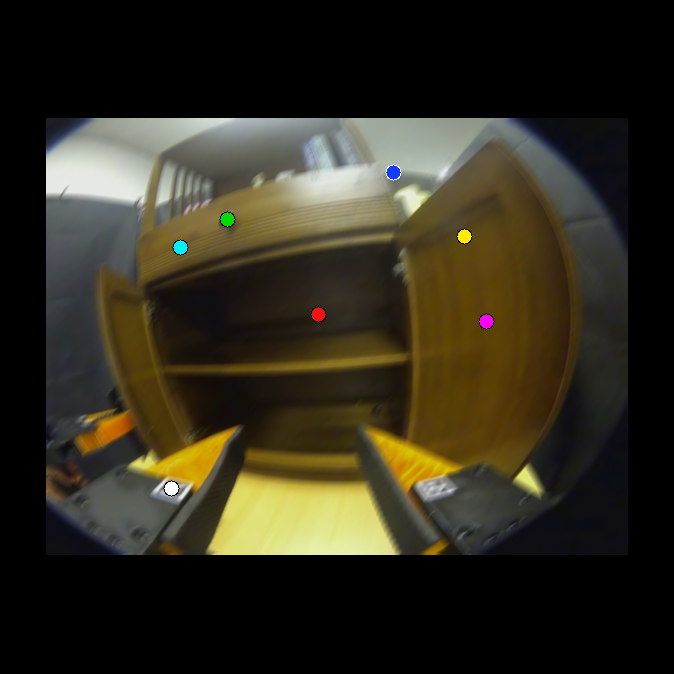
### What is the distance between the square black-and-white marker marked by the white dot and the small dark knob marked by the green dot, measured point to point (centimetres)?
45 centimetres

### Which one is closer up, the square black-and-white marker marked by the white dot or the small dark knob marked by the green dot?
The square black-and-white marker, it seems.

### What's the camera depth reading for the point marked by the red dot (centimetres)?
78 centimetres from the camera.

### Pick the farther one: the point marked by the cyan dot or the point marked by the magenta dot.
The point marked by the cyan dot, I'd say.

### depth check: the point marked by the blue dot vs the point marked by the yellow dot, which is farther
the point marked by the blue dot

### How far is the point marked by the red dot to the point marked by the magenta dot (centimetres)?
Estimated: 66 centimetres.

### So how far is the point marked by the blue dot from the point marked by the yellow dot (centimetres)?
Around 145 centimetres, point to point.

